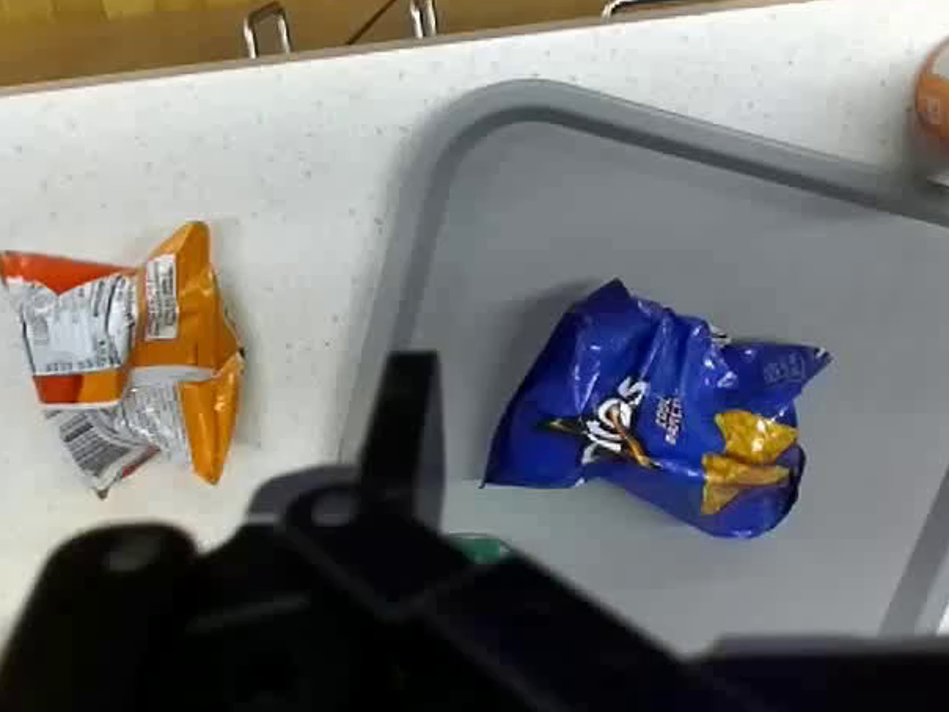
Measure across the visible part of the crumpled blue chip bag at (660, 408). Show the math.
True span ≈ 11.9 cm
Edges: (526, 377), (798, 440)
Apparent span = sqrt((798 - 526)^2 + (440 - 377)^2) = 279 px
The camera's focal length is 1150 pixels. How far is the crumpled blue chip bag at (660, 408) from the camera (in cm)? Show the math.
Distance = focal length * true span / apparent span = 1150 * 11.9 / 279 = 49.1 cm
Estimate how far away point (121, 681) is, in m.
0.092
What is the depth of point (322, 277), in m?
0.522
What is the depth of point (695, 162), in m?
0.507
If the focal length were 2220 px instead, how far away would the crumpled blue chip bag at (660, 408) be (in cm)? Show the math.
Distance = focal length * true span / apparent span = 2220 * 11.9 / 279 = 94.7 cm
